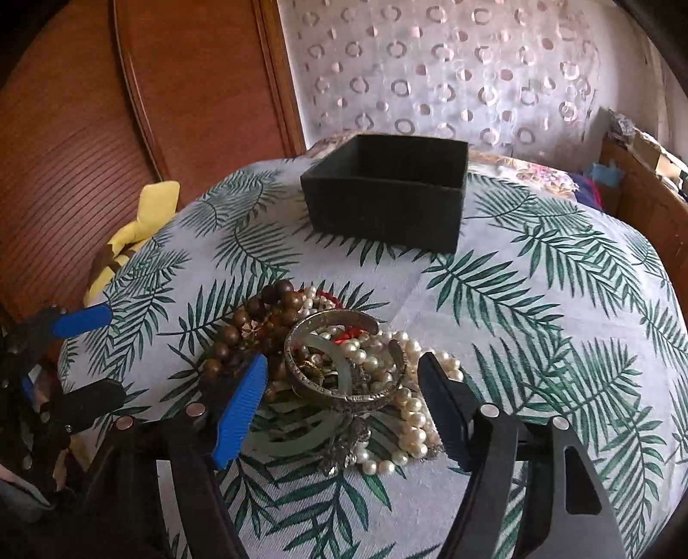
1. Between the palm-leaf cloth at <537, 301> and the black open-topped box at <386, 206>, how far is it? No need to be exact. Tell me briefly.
The distance is about 5 in.
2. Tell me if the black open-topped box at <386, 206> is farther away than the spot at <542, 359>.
yes
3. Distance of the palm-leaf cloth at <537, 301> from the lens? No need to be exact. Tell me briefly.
That's 6 in.
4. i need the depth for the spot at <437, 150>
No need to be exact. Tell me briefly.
About 9 in from the camera.
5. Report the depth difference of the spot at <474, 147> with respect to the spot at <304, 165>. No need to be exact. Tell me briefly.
The gap is 49 in.
